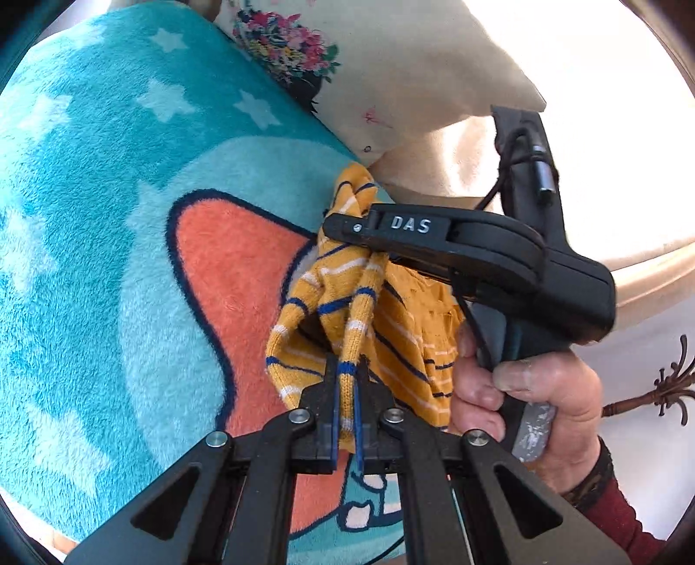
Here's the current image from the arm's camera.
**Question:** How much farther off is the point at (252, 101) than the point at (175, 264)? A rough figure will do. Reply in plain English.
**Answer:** Estimated 3 inches.

